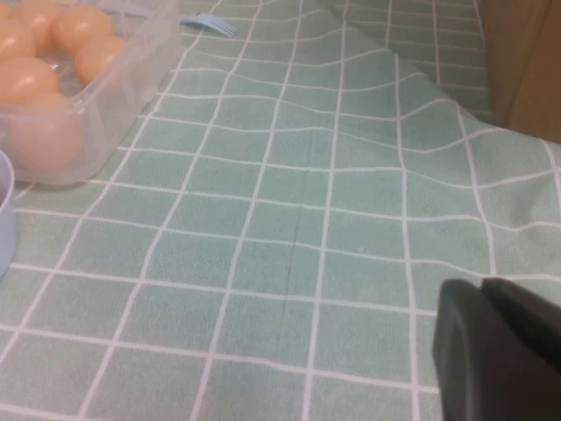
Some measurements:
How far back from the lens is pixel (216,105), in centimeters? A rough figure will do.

Roughly 41 cm

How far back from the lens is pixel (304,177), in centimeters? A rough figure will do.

Roughly 35 cm

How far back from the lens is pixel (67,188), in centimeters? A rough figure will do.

Roughly 34 cm

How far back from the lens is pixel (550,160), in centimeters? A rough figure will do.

Roughly 33 cm

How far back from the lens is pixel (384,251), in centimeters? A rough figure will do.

Roughly 30 cm

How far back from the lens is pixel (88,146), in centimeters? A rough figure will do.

Roughly 33 cm

